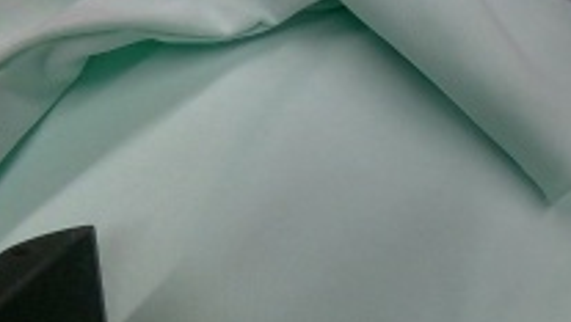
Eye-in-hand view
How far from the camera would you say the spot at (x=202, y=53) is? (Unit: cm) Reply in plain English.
Roughly 12.6 cm.
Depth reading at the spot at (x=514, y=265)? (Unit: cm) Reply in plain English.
Close to 9.7 cm.
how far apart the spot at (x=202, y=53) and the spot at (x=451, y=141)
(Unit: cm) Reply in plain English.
Approximately 5.3 cm.
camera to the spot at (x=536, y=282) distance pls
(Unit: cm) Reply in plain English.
It's 9.6 cm away.
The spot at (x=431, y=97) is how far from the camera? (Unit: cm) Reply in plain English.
11.7 cm or so.
